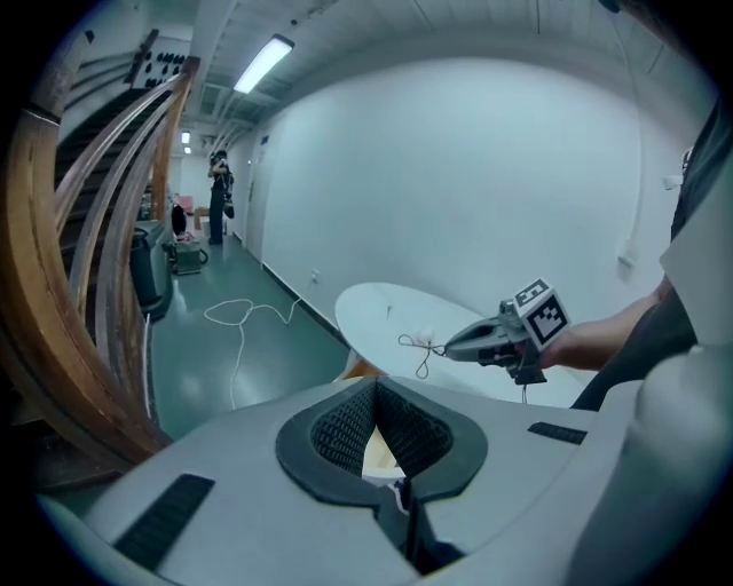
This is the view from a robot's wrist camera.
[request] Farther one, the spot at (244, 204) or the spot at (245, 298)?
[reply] spot at (244, 204)
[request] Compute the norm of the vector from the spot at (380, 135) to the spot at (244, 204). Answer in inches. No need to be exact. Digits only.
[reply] 112
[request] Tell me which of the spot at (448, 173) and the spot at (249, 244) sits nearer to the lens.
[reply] spot at (448, 173)
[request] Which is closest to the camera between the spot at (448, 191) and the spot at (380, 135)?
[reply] spot at (448, 191)
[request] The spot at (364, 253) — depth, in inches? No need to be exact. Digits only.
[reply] 44
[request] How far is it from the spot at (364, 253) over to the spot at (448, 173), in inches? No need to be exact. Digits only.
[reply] 26
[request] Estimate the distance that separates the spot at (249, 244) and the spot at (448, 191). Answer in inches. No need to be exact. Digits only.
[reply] 117
